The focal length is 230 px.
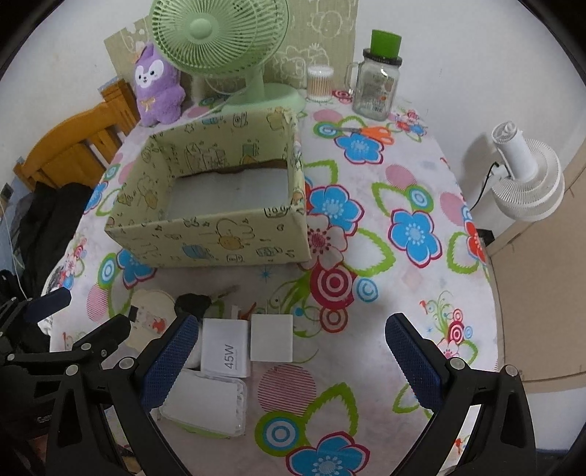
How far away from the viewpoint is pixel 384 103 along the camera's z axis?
32.8 cm

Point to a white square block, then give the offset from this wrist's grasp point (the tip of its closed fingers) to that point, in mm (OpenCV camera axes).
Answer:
(272, 338), offset (-19, 45, 69)

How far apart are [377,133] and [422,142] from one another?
0.095 metres

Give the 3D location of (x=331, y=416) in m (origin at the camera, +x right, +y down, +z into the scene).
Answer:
(0.041, 0.168, 0.180)

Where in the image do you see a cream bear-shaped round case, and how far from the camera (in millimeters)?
(150,311), 202 millimeters

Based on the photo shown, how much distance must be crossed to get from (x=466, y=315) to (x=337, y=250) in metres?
0.192

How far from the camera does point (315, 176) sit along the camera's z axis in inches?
12.13

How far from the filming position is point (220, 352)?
0.623 ft

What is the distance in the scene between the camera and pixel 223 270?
0.253m

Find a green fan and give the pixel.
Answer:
[220, 40]

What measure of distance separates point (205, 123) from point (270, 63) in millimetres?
320

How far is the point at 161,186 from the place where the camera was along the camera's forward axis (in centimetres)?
26.2

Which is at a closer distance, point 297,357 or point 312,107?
point 297,357

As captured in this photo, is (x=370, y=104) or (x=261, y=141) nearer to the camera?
(x=261, y=141)

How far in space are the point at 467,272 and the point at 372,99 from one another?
33.6 centimetres

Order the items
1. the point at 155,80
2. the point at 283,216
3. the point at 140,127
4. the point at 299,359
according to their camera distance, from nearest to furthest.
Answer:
the point at 283,216
the point at 299,359
the point at 155,80
the point at 140,127

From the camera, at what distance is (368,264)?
248 millimetres

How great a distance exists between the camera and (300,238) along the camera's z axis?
0.190 meters

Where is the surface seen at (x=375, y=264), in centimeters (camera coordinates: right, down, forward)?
(9.8, 1.7, 24.8)

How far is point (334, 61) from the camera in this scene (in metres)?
0.372

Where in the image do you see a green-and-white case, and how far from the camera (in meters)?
(205, 403), 0.157 meters

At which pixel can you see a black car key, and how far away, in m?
(192, 304), 0.208 m
